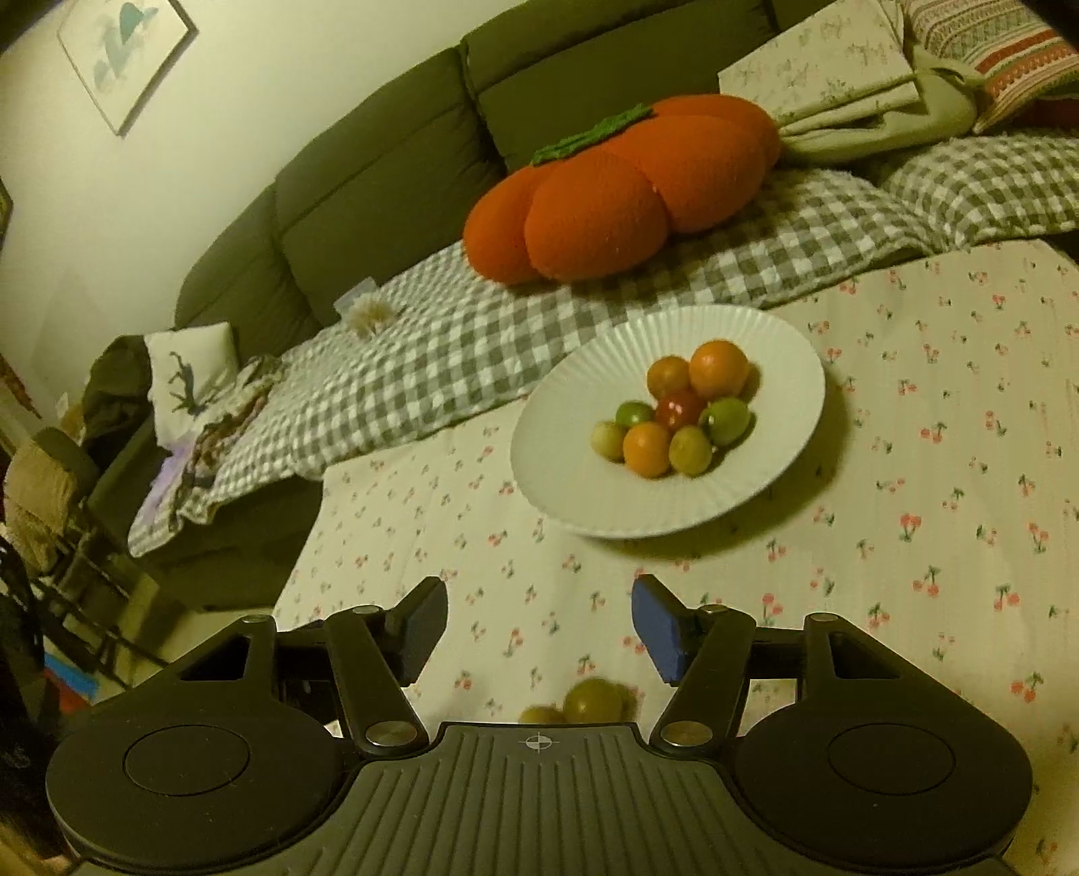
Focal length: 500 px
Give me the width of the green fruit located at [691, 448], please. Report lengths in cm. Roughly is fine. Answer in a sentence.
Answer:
For the green fruit located at [691, 448], the width is 3 centimeters.
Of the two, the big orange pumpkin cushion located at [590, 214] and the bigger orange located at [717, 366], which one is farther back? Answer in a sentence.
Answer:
From the camera's viewpoint, the farther of the big orange pumpkin cushion located at [590, 214] and the bigger orange located at [717, 366] is the big orange pumpkin cushion.
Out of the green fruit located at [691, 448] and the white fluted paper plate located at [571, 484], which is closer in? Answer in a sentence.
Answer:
Weighing the green fruit located at [691, 448] against the white fluted paper plate located at [571, 484] for camera distance, the nearer is the green fruit.
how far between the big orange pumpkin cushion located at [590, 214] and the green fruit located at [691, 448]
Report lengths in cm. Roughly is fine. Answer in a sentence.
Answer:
The Euclidean distance from the big orange pumpkin cushion located at [590, 214] to the green fruit located at [691, 448] measures 22 centimeters.
